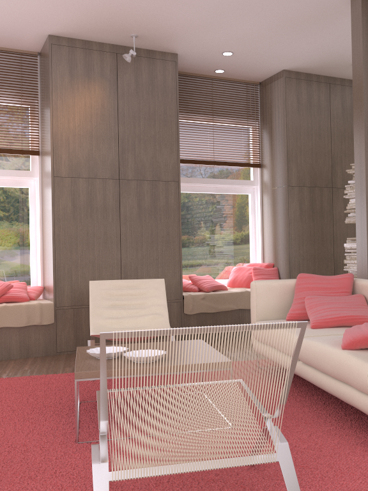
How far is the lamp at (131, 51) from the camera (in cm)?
580.6
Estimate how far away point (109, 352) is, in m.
3.35
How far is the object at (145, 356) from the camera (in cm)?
323.2
